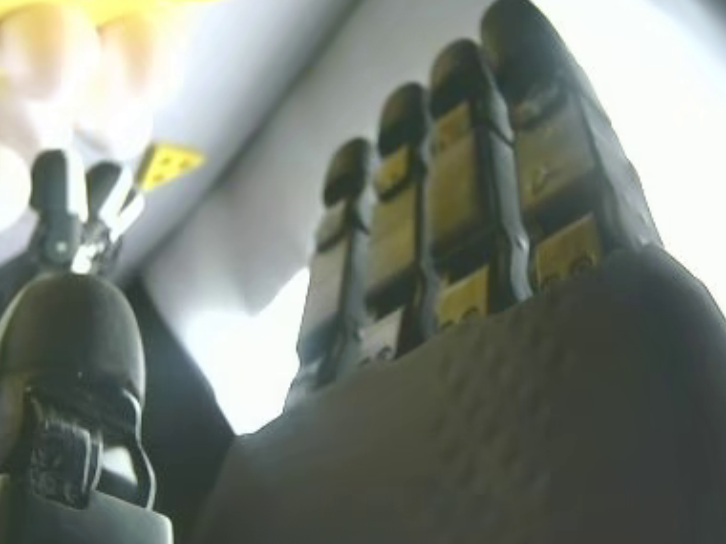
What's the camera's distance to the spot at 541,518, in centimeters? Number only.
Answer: 6.0
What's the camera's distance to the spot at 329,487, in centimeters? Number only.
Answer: 7.7
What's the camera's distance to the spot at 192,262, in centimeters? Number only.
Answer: 57.6
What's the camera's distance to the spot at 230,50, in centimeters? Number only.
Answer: 36.3
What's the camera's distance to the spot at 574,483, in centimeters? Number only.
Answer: 5.9
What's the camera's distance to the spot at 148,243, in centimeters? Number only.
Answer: 57.0
